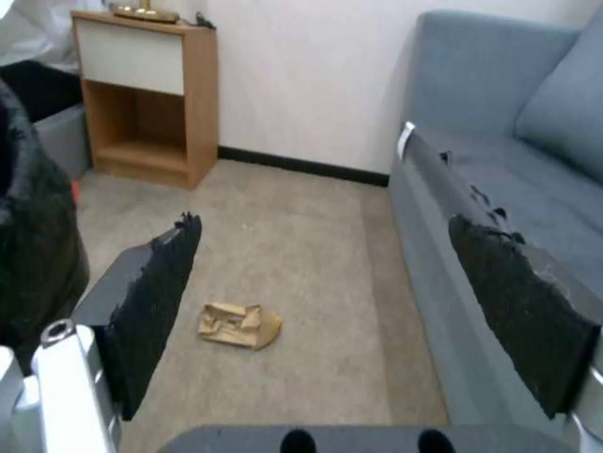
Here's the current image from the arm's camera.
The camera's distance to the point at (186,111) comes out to 110.8 cm.
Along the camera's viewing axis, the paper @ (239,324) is 67.5 cm out.
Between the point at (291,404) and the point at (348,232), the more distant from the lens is the point at (348,232).
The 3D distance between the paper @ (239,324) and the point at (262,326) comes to 5.3 cm.
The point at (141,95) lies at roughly 139.9 cm from the camera.
